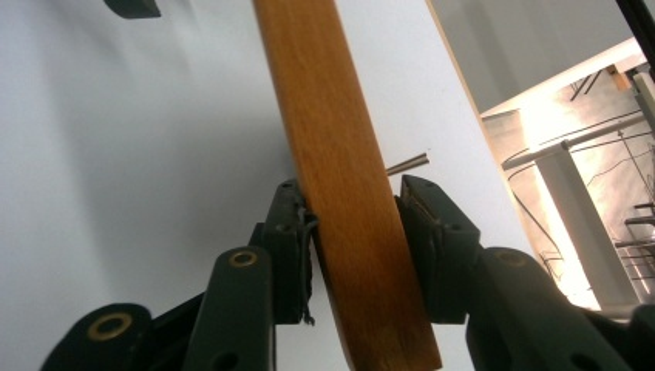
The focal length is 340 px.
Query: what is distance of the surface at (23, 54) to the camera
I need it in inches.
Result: About 6.2 in.
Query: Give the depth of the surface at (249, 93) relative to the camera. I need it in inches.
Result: About 9.1 in.
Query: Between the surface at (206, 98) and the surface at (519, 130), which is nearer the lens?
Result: The surface at (206, 98).
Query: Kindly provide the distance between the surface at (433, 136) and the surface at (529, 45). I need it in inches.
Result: About 56.8 in.
